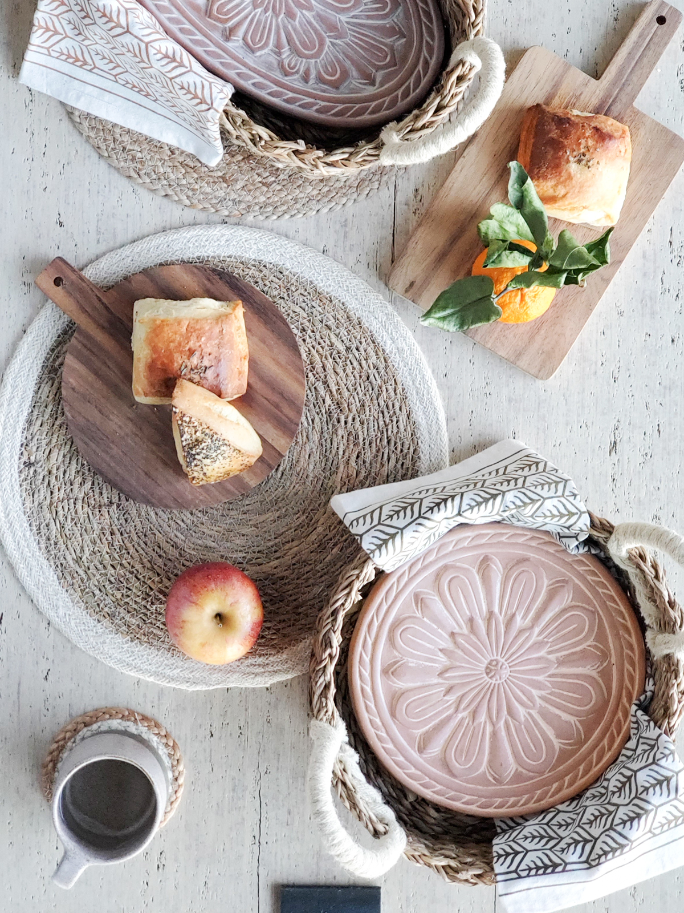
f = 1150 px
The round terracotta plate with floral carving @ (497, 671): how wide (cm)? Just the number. 22.3
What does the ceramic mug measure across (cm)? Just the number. 8.3
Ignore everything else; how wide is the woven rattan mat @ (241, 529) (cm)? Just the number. 32.1
